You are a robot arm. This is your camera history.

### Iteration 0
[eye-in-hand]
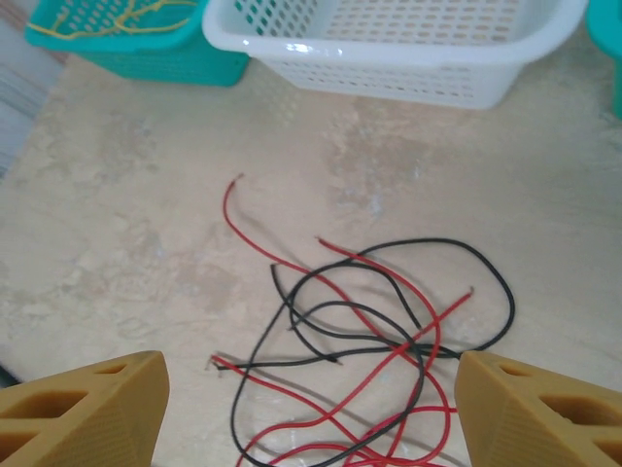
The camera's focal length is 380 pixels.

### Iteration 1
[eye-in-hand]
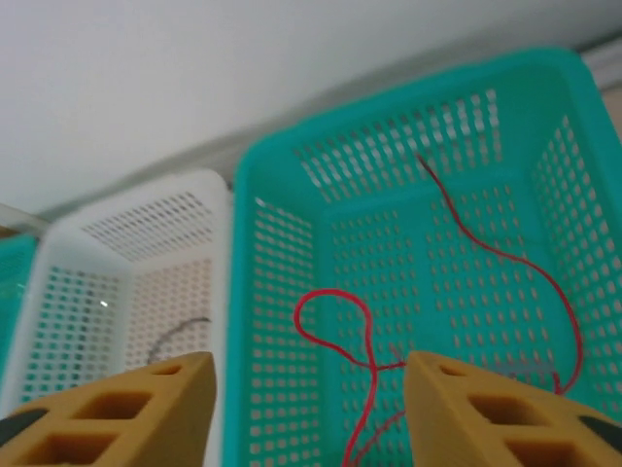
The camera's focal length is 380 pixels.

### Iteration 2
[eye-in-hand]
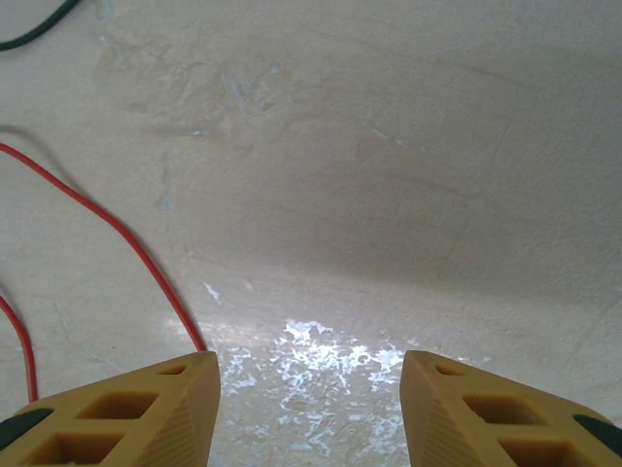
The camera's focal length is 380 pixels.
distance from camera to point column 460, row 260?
14.8 cm

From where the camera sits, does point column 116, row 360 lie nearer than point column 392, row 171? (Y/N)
N

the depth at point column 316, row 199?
15.6 cm

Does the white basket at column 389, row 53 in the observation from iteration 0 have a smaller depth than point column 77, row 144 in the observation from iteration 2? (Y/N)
N

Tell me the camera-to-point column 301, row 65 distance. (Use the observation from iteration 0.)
30.9 cm

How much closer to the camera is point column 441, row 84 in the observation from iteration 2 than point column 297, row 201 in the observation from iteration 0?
20.3 cm

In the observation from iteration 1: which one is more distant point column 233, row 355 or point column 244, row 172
point column 244, row 172

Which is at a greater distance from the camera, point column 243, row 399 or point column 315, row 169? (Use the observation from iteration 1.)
point column 315, row 169

